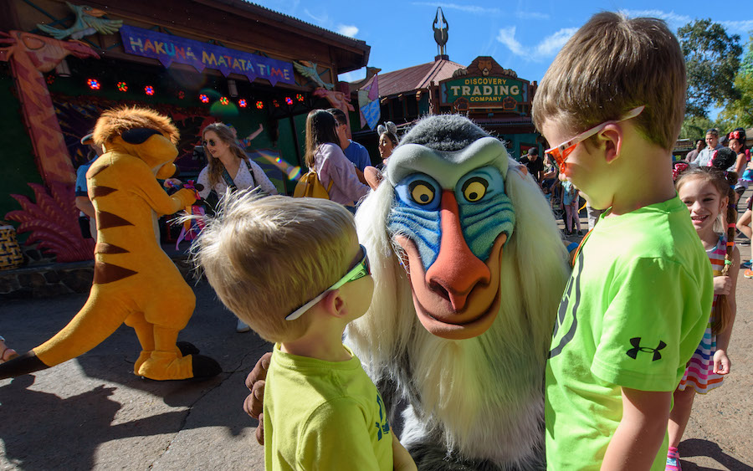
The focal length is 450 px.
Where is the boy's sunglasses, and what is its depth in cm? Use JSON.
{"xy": [584, 135], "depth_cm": 53.8}
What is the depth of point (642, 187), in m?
0.541
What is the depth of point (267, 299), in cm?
54.3
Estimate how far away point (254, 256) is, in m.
0.532
